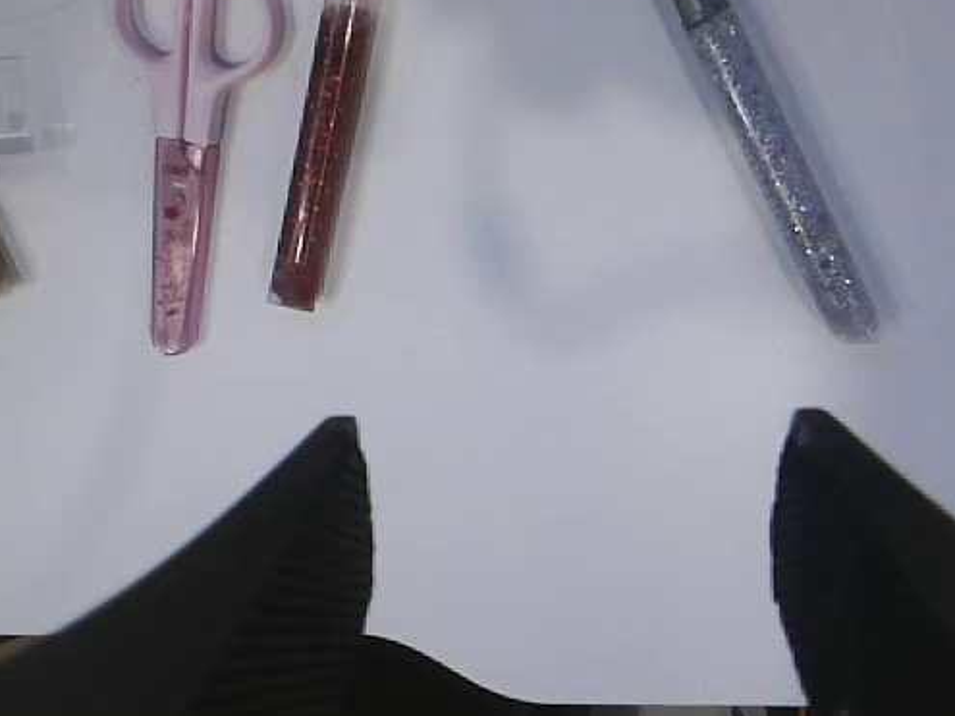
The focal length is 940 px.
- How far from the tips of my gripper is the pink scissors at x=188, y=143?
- Around 21.0 centimeters
